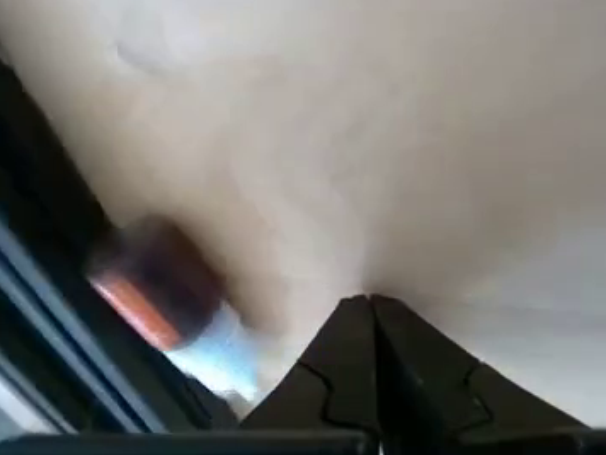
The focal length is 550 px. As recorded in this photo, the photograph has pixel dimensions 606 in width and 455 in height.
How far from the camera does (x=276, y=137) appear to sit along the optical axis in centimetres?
8.5

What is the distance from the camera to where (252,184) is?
94 millimetres

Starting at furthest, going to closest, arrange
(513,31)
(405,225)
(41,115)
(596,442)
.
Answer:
(41,115), (405,225), (513,31), (596,442)

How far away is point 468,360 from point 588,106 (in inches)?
1.40

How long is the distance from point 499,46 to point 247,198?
0.162ft

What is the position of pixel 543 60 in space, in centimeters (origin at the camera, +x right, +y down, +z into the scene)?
(2.7, -1.9, 6.0)

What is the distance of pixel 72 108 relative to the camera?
0.101 meters

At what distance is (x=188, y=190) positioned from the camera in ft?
0.333

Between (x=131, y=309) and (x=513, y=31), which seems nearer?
(x=513, y=31)

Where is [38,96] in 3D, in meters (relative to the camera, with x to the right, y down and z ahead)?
(-0.050, -0.025, 0.103)

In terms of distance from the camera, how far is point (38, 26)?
0.299 ft

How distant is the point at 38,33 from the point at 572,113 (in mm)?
84

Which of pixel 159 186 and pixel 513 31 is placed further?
pixel 159 186

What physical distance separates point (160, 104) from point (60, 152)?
3.3cm

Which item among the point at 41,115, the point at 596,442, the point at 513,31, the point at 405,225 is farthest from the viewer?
the point at 41,115

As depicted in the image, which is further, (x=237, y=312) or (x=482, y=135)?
(x=237, y=312)

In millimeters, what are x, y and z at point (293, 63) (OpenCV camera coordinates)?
(-1, -22, 75)

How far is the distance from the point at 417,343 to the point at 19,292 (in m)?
0.094

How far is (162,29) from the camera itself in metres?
0.080

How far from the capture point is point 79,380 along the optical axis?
15.1cm

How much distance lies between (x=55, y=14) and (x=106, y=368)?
0.085 meters

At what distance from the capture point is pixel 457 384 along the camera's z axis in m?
0.068

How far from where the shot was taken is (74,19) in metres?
0.087
